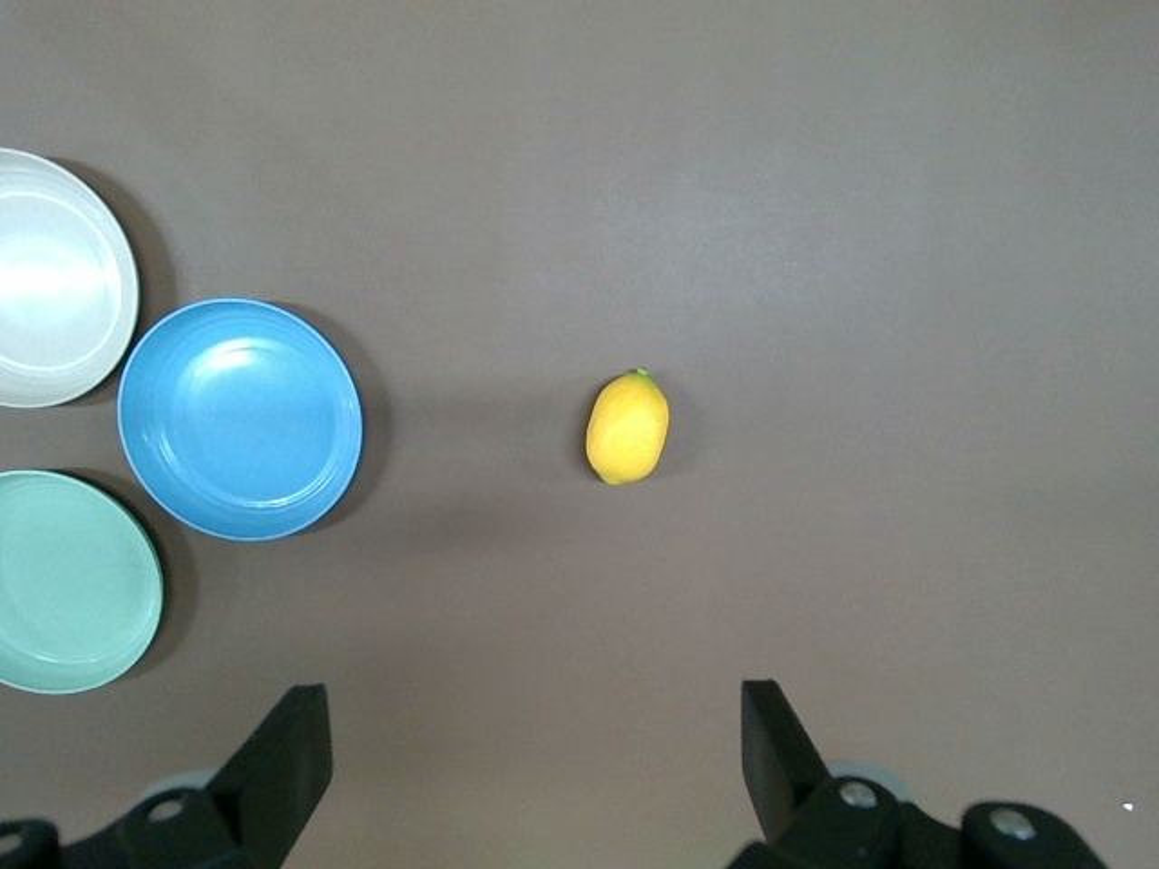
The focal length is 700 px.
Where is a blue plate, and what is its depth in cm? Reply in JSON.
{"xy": [239, 419], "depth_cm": 58.2}
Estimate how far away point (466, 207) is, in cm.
56.1
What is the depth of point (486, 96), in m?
0.547
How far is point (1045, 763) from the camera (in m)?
0.633
